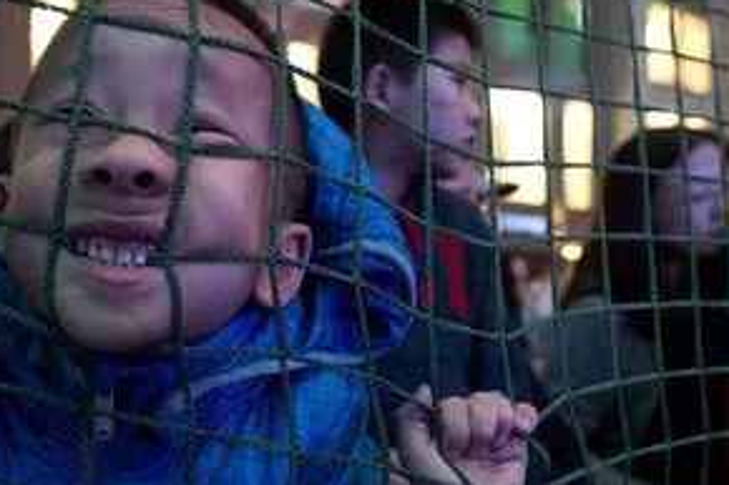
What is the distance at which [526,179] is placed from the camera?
8.13 meters

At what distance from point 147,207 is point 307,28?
6.24 m

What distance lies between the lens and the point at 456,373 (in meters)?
1.18

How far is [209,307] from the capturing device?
2.31 ft

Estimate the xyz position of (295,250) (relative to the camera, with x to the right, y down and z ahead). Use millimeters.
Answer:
(-51, 6, 838)

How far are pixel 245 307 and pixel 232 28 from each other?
19 centimetres

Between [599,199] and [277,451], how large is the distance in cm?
48

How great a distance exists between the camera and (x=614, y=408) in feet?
5.45

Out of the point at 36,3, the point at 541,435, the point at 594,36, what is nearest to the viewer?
the point at 36,3

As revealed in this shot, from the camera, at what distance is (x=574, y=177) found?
31.1 feet

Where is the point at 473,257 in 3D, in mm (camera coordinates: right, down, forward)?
(134, 20, 1447)

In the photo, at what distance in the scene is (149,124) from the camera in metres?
0.68

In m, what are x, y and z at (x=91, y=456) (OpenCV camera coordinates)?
(-0.16, 0.12, 0.65)

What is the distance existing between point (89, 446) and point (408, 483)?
0.23 meters

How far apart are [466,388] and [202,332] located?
0.48 metres

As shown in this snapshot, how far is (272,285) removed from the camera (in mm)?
649

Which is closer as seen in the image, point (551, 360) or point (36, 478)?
point (36, 478)

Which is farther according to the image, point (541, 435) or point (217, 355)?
point (541, 435)

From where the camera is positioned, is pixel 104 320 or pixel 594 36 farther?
pixel 594 36

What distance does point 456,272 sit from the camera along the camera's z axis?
4.51 ft

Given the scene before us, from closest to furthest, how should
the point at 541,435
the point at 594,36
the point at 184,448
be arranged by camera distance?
the point at 184,448
the point at 594,36
the point at 541,435

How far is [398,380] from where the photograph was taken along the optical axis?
1123 mm

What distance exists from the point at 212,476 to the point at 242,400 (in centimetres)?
6
